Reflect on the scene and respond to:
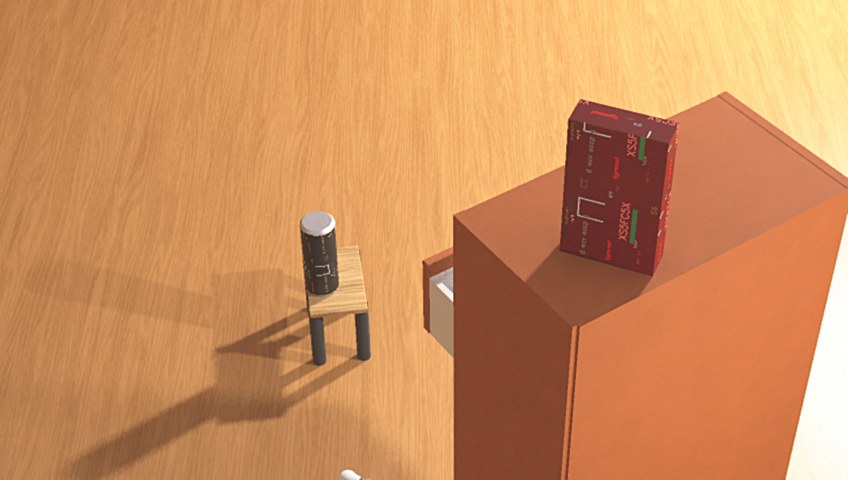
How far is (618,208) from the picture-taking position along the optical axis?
1.481 m

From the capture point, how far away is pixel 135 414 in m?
2.279

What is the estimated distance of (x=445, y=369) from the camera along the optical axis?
7.677ft

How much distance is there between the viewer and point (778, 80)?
2900 mm

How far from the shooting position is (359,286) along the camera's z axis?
7.588 ft

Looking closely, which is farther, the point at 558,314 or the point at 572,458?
the point at 572,458

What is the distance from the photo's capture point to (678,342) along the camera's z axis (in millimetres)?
1596

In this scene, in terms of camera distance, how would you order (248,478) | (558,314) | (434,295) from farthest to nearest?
(248,478) > (434,295) > (558,314)

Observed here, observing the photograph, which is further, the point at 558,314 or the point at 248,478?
the point at 248,478

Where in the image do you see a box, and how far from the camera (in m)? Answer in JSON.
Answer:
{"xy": [617, 186], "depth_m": 1.464}

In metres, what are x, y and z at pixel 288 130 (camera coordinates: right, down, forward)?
(-0.255, -0.206, 2.803)

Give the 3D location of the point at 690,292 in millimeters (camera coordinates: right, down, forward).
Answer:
(278, 55, 1552)

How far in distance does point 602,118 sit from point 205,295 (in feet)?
3.890

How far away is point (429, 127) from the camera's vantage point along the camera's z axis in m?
2.804

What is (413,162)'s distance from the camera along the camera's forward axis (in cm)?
272.6

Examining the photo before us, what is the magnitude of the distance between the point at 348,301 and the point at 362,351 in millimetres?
99

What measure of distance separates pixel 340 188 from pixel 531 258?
116.5 cm

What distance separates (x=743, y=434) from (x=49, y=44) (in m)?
1.789
